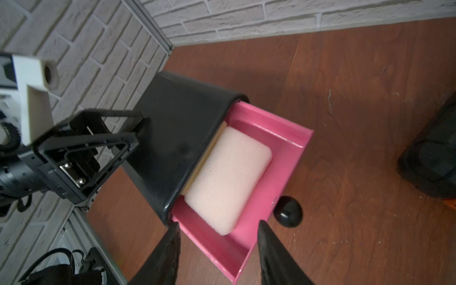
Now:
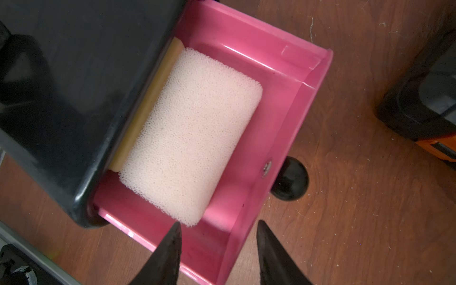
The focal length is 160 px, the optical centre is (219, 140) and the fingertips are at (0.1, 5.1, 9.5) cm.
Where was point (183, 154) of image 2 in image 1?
[221, 188]
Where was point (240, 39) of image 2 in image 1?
[261, 121]
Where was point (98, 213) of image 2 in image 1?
[172, 218]
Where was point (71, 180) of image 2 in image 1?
[163, 196]
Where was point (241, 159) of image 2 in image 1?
[258, 196]
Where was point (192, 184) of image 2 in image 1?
[225, 207]
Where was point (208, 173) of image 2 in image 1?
[235, 201]
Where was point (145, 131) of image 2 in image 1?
[201, 172]
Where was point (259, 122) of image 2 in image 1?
[272, 173]
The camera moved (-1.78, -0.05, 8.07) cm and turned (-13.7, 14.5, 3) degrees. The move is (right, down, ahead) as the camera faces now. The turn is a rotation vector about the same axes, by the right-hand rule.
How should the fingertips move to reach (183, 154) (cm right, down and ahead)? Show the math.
In image 1: (221, 188)
Lens distortion: small
Corrected for the turn = (221, 188) rotated by (13.7, -14.5, -3) degrees = (182, 150)
Parallax in y = 150 - 154 = -4 px, too small to triangulate
Estimated depth: about 12.5 cm
Right of the camera = (x - centre x) * depth / focal length = (183 - 219) * 12.5 / 160 = -2.8 cm
Down from the camera = (y - centre y) * depth / focal length = (154 - 140) * 12.5 / 160 = 1.1 cm
Offset = (right, down, depth) - fingertips = (-2.8, 1.1, 12.5) - (0.1, 5.1, 9.5) = (-2.9, -4.0, 3.0) cm
Between the fingers? no
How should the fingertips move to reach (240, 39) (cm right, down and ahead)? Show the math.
In image 1: (261, 121)
Lens distortion: small, but non-square pixels can throw off triangulation
Estimated depth: about 13.7 cm
Right of the camera: about 1.8 cm
Down from the camera: about -8.0 cm
Offset = (right, down, depth) - fingertips = (1.8, -8.0, 13.7) - (0.1, 5.1, 9.5) = (1.7, -13.1, 4.2) cm
Between the fingers? no
